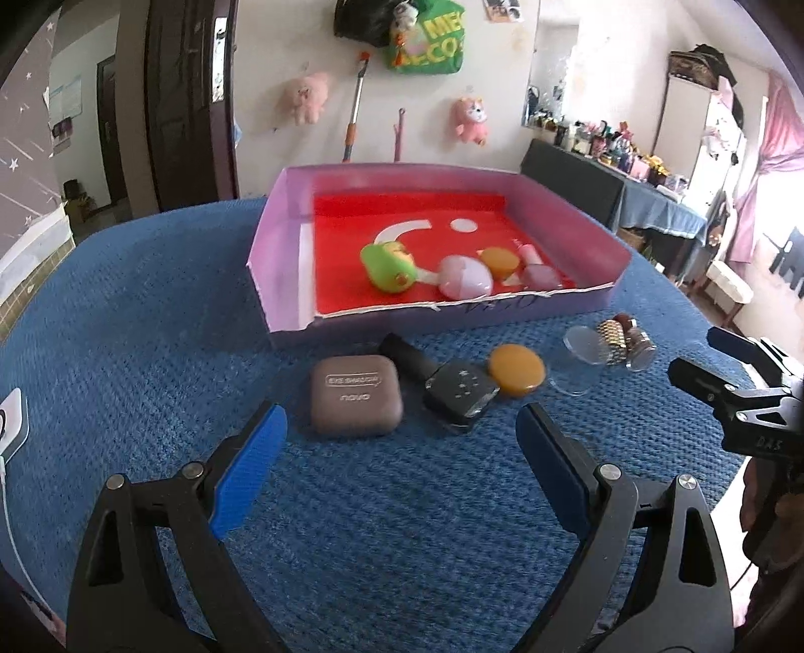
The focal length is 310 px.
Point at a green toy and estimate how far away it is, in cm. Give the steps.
Position in the image: (387, 268)
Edge pixels: (379, 243), (402, 292)
Span in the image = sqrt((402 - 379)**2 + (292 - 243)**2) = 54 px
True span ~ 4.4 cm
Distance from the camera = focal length * true span / span in the image = 310 * 4.4 / 54 = 25.3 cm
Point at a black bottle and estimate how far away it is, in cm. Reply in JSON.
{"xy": [441, 379], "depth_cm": 17.5}
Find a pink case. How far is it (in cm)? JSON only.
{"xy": [465, 279], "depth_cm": 24.4}
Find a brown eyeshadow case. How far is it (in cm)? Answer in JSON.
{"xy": [355, 394], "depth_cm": 16.5}
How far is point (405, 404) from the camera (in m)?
0.176
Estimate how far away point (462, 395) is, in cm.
16.9
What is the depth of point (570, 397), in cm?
18.3
